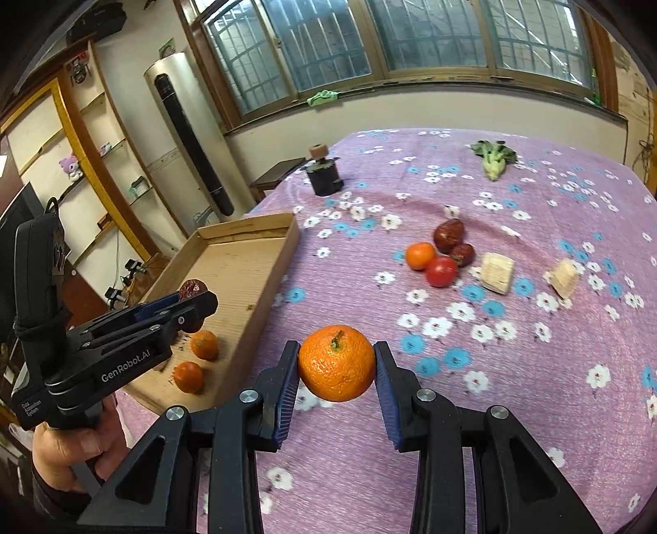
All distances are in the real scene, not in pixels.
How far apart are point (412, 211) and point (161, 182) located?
209.6 cm

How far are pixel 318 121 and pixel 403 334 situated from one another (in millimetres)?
1578

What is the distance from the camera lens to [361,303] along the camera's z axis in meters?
0.25

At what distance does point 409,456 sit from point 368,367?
104mm

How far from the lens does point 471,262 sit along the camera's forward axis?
24.4 cm

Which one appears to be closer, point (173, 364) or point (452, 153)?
point (173, 364)

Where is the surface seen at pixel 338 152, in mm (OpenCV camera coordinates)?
(10, -344, 602)

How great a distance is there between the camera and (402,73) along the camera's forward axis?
1.00 meters

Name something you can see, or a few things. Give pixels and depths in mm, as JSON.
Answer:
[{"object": "floral tablecloth", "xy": [534, 411], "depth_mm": 128}, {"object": "mandarin", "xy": [336, 368], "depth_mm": 98}]

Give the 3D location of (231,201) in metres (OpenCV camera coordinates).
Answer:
(-0.835, -0.654, 1.845)

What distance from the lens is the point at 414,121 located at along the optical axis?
43.41 inches

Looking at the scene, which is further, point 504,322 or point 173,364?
point 173,364

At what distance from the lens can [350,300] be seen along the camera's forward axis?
0.858 ft

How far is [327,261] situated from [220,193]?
5.970 feet

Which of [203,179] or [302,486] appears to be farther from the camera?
[203,179]

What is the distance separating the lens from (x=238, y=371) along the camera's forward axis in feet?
0.70

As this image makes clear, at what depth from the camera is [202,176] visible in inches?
63.81

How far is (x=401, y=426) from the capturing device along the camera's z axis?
0.213ft
